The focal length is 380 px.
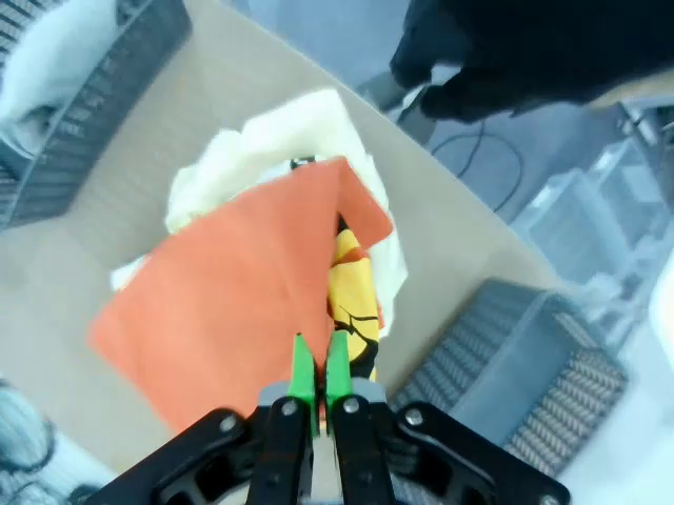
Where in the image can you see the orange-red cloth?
(231, 316)

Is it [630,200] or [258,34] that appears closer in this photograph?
[258,34]

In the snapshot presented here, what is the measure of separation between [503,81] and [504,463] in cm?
66.6

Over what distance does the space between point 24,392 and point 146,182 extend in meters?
0.374

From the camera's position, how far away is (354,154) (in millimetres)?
329

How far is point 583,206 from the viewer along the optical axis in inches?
49.63

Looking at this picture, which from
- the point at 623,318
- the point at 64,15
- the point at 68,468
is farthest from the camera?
the point at 623,318

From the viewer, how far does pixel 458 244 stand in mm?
430

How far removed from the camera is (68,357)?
15.79 inches

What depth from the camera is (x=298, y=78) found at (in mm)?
379

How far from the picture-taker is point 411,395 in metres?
0.411

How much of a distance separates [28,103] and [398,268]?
1.322 feet

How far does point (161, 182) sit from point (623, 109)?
1.928 metres

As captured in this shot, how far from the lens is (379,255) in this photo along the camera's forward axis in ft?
1.131

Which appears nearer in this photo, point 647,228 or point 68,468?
point 68,468

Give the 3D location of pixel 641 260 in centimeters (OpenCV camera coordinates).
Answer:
(144.0, -0.8, 140.0)

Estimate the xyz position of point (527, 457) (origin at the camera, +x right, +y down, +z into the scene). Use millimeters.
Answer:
(260, 267, 431)

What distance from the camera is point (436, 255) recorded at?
0.429m
